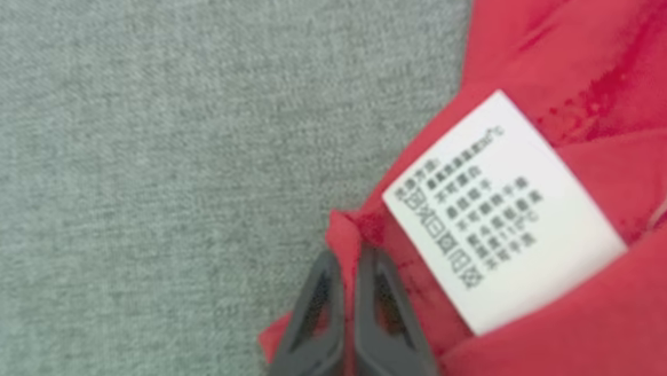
Out of point (565, 239) and point (246, 100), which is closer in?
Point (565, 239).

Depth reading at point (641, 209)?
~8.7 centimeters.

How far is point (159, 373) from me, looking through this camera?
~9.6 centimeters.

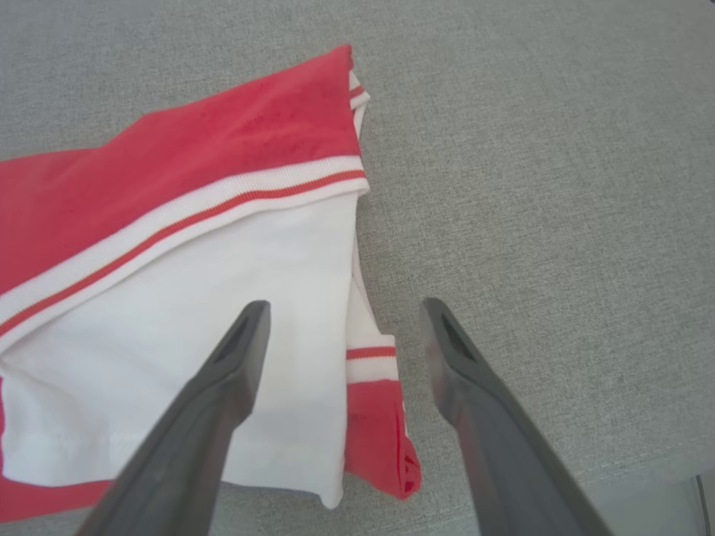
Out of the desk at (592, 226) and the white sleeve at (187, 333), which is closer in?
The white sleeve.

Depth reading at point (461, 305)?
~16.3 centimeters.

How far is point (490, 393) from me, looking through this camera?
~7.3 centimeters.

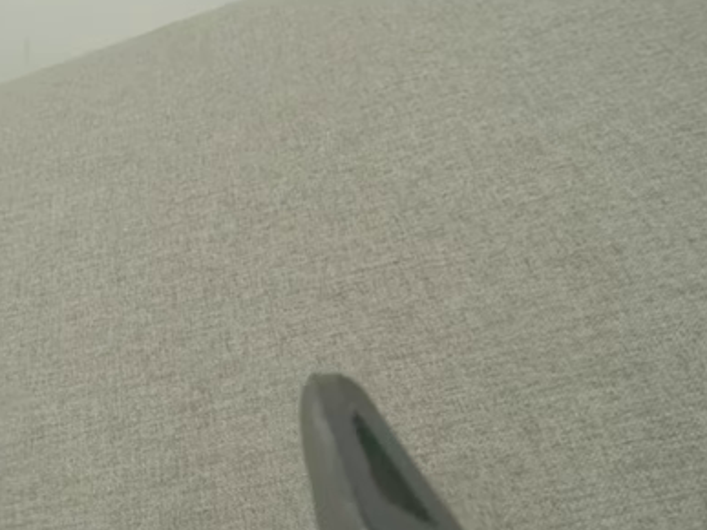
Out of point (6, 496) and point (411, 519), which is closer in?
Point (411, 519).

Depth reading at point (181, 331)?
~25.3 centimeters.

How far is point (538, 137) from me, looking through this camera?
~29.2 centimeters.

